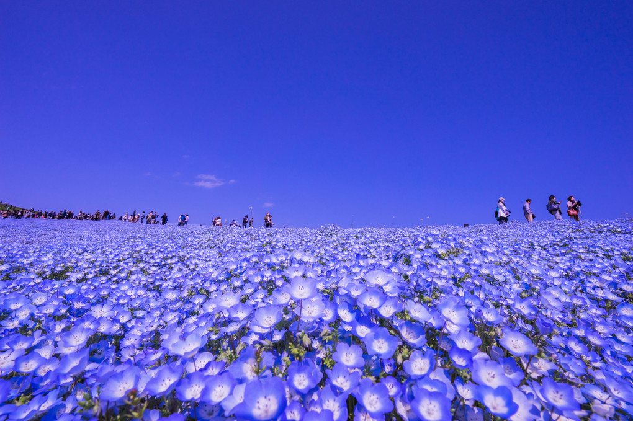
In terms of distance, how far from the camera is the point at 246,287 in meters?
2.77

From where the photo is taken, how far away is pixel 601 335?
2.36 m

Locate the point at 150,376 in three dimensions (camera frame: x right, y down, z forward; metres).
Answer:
(-1.02, 1.02, 1.60)

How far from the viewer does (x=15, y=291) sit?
3740mm

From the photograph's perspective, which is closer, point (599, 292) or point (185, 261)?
point (599, 292)

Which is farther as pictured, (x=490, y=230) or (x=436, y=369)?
(x=490, y=230)

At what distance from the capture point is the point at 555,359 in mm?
1749

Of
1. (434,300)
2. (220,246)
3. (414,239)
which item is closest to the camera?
(434,300)

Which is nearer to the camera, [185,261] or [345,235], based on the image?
[185,261]

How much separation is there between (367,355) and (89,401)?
4.65ft

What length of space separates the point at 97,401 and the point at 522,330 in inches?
111

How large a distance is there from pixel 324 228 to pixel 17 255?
1134 centimetres

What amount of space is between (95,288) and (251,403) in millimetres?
4689

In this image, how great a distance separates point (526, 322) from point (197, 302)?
3.63 meters

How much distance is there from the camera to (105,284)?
479cm

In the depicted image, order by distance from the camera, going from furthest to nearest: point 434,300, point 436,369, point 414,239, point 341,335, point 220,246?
1. point 220,246
2. point 414,239
3. point 434,300
4. point 341,335
5. point 436,369

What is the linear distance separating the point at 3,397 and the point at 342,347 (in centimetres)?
191

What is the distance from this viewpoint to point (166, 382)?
135cm

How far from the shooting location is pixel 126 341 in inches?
90.1

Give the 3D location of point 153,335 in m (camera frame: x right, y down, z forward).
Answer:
(-1.65, 1.27, 2.63)

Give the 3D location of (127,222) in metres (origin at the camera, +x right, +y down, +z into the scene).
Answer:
(-25.45, 1.59, 34.97)

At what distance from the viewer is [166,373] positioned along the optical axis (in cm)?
134

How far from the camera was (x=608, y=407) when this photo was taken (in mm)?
1323
